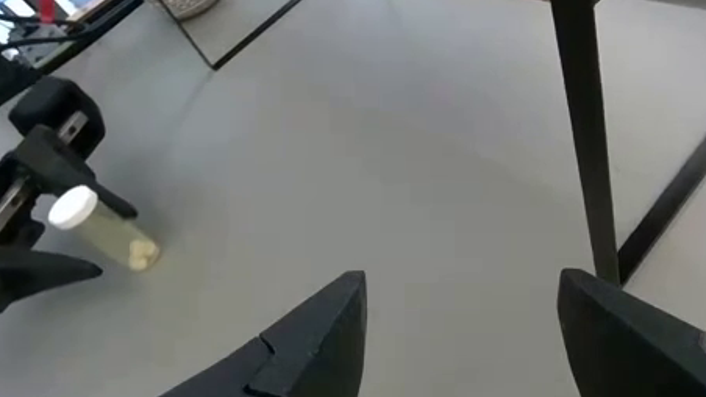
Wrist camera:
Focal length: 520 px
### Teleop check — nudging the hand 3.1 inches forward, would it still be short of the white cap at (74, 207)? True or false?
True.

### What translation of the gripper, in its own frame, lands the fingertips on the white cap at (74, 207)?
8.3 inches left, 1.7 inches down, 6.9 inches forward.

